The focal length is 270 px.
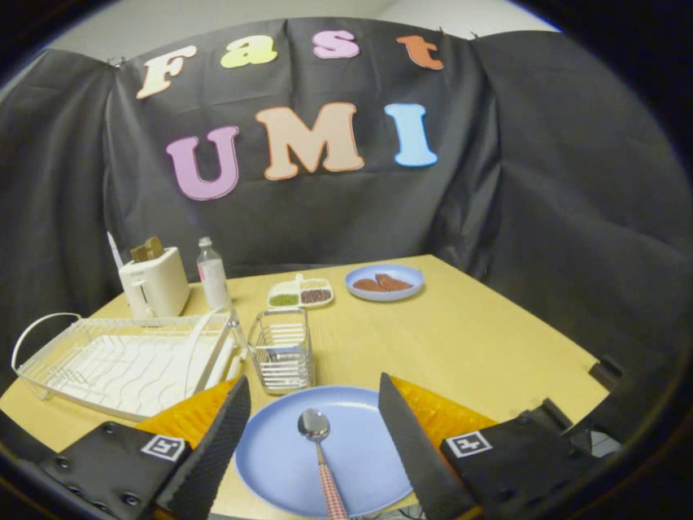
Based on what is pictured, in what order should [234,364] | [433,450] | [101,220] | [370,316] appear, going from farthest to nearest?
[101,220], [370,316], [234,364], [433,450]

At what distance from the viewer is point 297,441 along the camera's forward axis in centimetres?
22.5

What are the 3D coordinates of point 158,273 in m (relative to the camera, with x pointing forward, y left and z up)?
(0.496, 0.425, -0.029)

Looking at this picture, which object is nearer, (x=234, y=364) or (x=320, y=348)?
(x=234, y=364)

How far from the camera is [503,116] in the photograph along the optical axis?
2.766ft

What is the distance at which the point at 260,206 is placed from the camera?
2.926ft

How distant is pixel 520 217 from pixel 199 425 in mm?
1137

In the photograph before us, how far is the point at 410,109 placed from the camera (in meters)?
0.873

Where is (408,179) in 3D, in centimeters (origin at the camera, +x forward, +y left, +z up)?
(93.5, -23.6, 34.4)

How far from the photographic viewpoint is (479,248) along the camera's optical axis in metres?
1.012

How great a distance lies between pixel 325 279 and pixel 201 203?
0.567 m

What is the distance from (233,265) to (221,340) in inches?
26.46

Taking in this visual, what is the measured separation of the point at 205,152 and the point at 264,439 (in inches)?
39.38

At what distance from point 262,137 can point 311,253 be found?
52.5 cm

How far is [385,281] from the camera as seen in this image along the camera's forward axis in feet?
2.203

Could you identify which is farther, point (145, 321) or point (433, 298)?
point (433, 298)

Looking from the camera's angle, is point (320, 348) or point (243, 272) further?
point (243, 272)

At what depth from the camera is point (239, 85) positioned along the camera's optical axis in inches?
29.71

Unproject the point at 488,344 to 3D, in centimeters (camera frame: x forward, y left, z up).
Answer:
(39.8, -25.4, -16.3)

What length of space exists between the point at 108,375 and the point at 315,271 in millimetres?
658

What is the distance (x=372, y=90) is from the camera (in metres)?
0.839

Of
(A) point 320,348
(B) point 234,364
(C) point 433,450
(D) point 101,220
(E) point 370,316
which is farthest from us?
(D) point 101,220

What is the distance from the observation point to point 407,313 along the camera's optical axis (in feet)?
1.746
